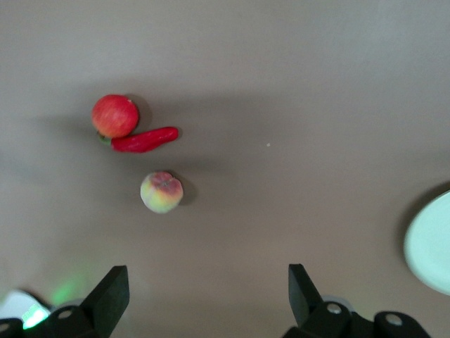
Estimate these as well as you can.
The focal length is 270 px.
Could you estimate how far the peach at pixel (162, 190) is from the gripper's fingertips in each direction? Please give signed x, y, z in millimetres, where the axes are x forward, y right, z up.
(350, -111, 21)
